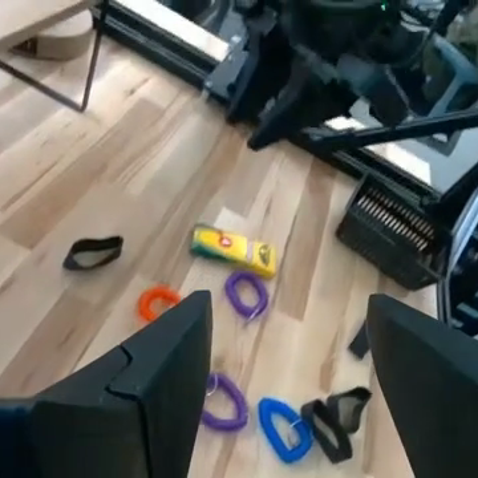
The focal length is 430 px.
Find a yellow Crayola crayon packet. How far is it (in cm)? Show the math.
Position in the image: (218, 244)
Opposite edges: (192, 236), (275, 263)
Size in pixels = √((275 - 192)² + (263 - 236)²) = 87 px
Actual size ≈ 9.5 cm
Distance = focal length · actual size / size in pixels = 430 · 9.5 / 87 = 47.0 cm
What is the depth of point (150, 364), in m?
0.07
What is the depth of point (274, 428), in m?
0.37
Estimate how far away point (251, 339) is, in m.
0.42
